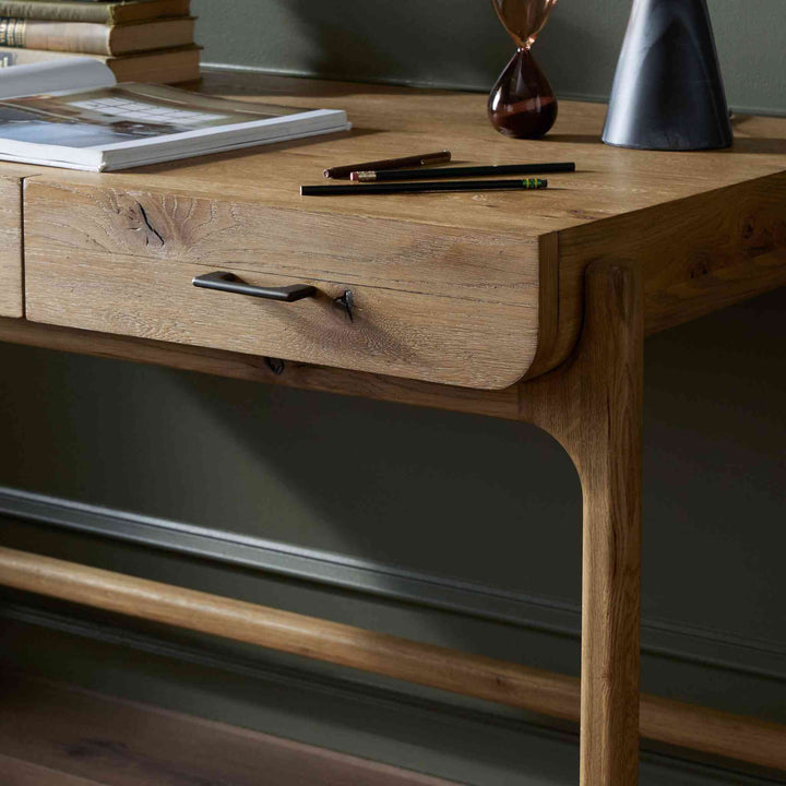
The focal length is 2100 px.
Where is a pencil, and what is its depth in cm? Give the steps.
Location: (427, 187)
Edge pixels: (300, 191), (547, 182)
Size in pixels = √((547 - 300)² + (191 - 182)²) = 247 px
Actual size ≈ 18.6 cm
Distance = focal length · actual size / size in pixels = 2100 · 18.6 / 247 = 158.1 cm
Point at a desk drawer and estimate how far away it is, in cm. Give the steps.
Location: (322, 253)
Edge pixels: (25, 249), (536, 319)
Size in pixels = √((536 - 25)² + (319 - 249)²) = 516 px
Actual size ≈ 38.0 cm
Distance = focal length · actual size / size in pixels = 2100 · 38.0 / 516 = 154.7 cm
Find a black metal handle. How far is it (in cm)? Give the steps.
Location: (252, 290)
Edge pixels: (193, 280), (314, 295)
Size in pixels = √((314 - 193)² + (295 - 280)²) = 122 px
Actual size ≈ 8.9 cm
Distance = focal length · actual size / size in pixels = 2100 · 8.9 / 122 = 153.2 cm
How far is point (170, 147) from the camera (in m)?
1.710
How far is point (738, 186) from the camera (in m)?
1.607
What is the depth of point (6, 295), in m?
1.684
